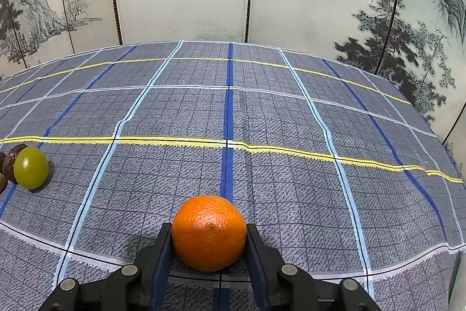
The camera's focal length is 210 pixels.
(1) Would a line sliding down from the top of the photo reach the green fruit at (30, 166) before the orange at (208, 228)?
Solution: yes
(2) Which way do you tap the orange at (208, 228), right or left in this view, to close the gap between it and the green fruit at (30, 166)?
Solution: left
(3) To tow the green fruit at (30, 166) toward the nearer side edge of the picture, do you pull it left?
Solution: yes
